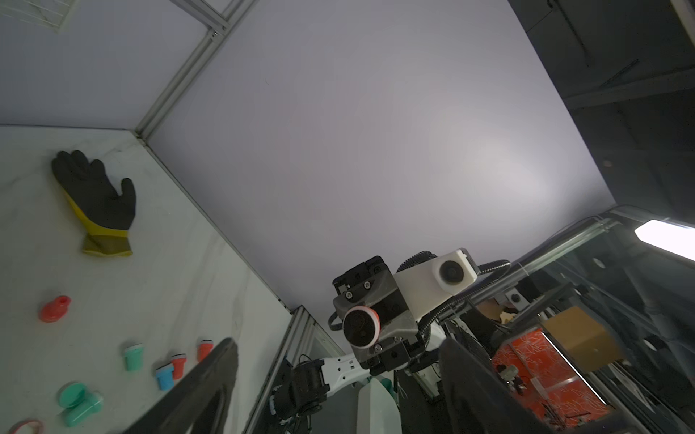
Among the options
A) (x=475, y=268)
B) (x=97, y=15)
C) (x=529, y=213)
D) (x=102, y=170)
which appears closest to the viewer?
(x=475, y=268)

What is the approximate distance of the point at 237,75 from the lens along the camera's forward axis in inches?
27.27

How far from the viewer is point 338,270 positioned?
0.817 metres

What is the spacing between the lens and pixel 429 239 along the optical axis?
2.473ft

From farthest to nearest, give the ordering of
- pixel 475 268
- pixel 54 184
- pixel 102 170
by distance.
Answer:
pixel 102 170 → pixel 54 184 → pixel 475 268

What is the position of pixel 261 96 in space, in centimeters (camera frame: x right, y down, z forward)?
(-23.0, -31.5, 70.1)

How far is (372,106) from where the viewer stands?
0.672m

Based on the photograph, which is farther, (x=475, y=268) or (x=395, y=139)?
(x=395, y=139)

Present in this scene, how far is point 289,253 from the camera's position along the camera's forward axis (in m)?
0.820

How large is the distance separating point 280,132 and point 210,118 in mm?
218

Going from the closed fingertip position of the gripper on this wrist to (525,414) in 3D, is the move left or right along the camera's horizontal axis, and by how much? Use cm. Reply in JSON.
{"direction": "right", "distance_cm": 4.5}

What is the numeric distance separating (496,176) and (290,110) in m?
0.607

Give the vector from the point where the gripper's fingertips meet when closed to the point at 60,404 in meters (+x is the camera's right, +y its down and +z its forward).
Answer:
(-0.376, 0.188, 0.229)

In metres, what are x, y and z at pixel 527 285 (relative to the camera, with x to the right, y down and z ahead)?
(0.561, 0.203, 0.737)

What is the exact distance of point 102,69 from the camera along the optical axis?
1.718ft

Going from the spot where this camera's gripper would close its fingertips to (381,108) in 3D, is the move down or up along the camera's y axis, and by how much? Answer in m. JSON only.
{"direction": "up", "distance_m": 0.322}

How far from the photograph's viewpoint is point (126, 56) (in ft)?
1.764

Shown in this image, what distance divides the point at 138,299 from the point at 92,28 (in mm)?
483

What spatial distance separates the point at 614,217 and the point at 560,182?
153mm

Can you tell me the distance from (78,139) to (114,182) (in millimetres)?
116

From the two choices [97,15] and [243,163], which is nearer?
[97,15]

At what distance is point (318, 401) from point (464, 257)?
1.507 feet

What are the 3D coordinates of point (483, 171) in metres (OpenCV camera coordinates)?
(0.395, -0.111, 0.683)

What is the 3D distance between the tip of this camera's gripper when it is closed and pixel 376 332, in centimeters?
8.1

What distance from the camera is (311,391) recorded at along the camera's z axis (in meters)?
0.508

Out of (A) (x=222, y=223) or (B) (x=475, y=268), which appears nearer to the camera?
(B) (x=475, y=268)

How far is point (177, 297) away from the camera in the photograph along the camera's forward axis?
0.535 m
